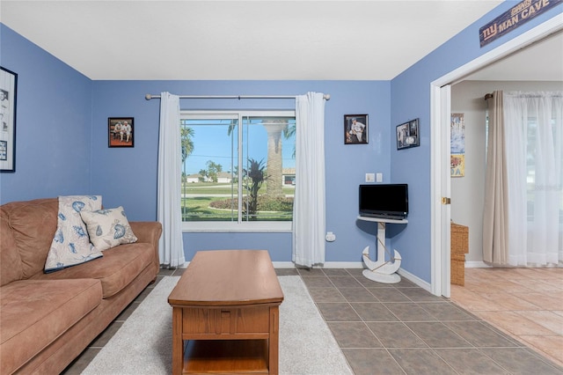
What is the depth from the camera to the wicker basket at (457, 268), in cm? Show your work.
Edge pixels: (457, 253), (457, 285)
Real span across the view ~ 36.7 cm
Apparent span = 285 - 253 = 32 px
Focal length ~ 240 px
Depth = focal length * real span / apparent span = 240 * 36.7 / 32 = 275.2 cm
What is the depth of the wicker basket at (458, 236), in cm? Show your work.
Edge pixels: (459, 224), (459, 253)
Real span across the view ~ 34.1 cm
Apparent span = 253 - 224 = 29 px
Depth = focal length * real span / apparent span = 240 * 34.1 / 29 = 282.2 cm
